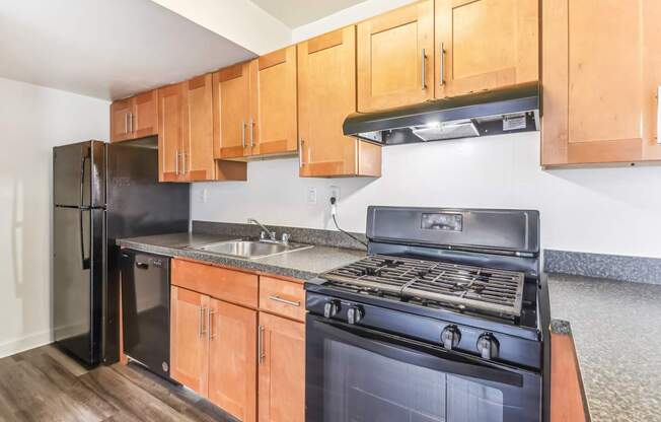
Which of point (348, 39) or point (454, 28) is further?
point (348, 39)

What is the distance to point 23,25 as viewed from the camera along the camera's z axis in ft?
5.40

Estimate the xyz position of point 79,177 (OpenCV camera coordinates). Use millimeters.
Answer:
(-1790, -242, 2305)

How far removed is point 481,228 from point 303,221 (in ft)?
3.72

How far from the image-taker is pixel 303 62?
5.84 feet

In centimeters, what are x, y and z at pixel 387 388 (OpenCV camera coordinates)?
(19, 60, 110)

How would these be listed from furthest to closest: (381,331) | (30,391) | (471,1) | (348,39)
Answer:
(30,391) > (348,39) > (471,1) > (381,331)

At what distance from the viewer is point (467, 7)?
1333 millimetres

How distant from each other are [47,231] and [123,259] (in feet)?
3.17

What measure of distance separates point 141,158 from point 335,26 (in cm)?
171

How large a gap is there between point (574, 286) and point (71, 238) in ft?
10.2

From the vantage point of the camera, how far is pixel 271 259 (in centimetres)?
163

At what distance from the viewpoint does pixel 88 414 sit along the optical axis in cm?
183

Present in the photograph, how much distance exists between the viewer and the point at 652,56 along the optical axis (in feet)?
3.28

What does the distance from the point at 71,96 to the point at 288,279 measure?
2.71 metres

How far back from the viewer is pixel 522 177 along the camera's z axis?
1.48 metres

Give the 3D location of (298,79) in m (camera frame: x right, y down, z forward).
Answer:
(-0.18, -0.73, 1.81)

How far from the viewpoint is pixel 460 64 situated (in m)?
1.35

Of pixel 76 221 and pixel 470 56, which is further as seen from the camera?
pixel 76 221

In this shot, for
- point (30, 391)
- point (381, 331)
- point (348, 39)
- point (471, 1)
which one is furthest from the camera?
point (30, 391)

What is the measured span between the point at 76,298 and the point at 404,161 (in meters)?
2.55

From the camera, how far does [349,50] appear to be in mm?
1636

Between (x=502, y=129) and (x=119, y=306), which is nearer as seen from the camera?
(x=502, y=129)
